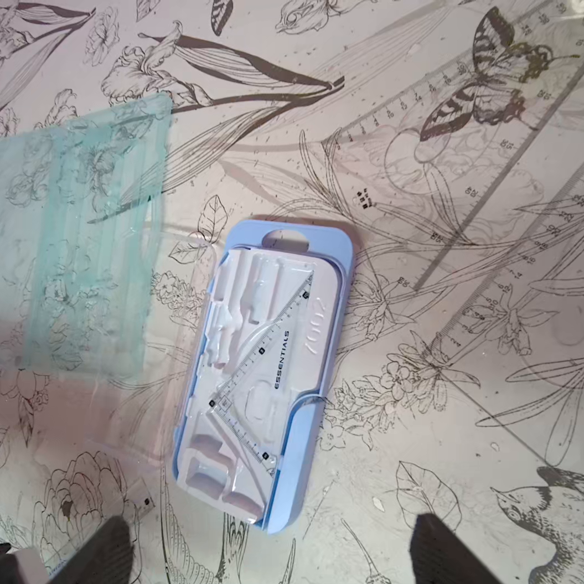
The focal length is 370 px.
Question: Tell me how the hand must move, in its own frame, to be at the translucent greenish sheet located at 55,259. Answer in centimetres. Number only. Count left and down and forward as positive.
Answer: 23.4, 3.2, 32.5

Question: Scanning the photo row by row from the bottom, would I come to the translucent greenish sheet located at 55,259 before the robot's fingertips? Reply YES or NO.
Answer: NO

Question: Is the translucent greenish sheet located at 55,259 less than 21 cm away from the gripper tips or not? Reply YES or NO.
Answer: NO

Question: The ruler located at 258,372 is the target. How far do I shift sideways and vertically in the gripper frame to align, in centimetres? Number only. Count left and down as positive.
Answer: 1.0, 6.1

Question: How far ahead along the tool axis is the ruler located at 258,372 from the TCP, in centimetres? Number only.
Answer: 16.5

